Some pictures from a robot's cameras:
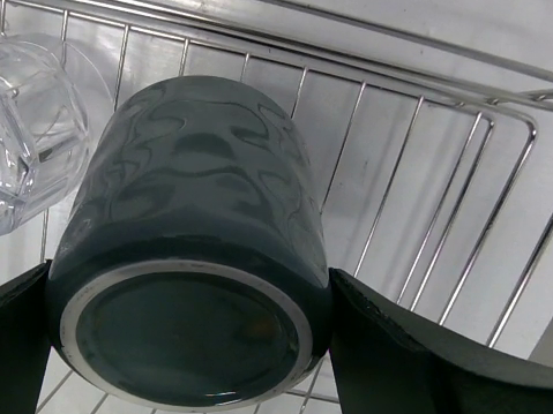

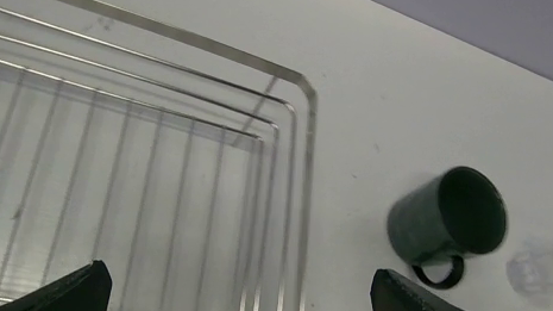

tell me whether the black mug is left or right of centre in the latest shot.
Right
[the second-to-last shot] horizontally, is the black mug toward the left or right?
Left
